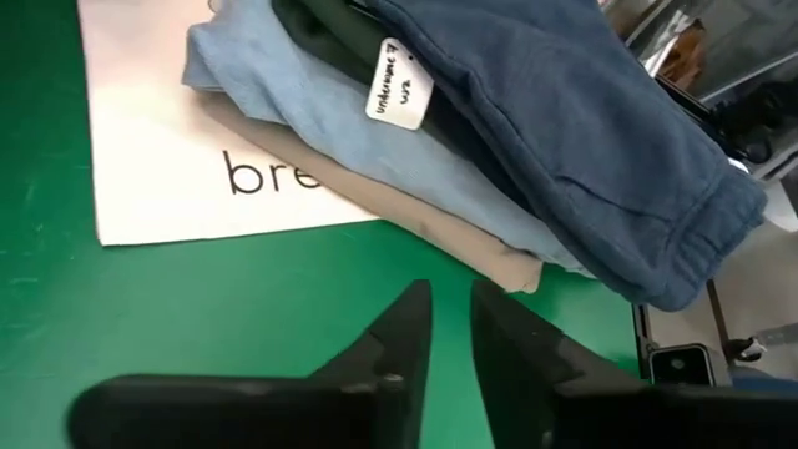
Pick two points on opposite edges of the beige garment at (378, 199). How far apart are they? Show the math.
Real size ≈ 26.6 cm
Edges: (205, 109), (538, 282)
Size in the image = √((538 - 205)² + (282 - 109)²) = 375 px
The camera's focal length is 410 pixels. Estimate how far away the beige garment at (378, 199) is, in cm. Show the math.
Distance = focal length × real size / size in the image = 410 × 26.6 / 375 = 29.1 cm
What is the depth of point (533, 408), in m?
0.060
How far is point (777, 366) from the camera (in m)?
1.794
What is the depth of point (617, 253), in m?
0.241
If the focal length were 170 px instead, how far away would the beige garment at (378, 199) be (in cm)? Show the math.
Distance = focal length × real size / size in the image = 170 × 26.6 / 375 = 12.1 cm
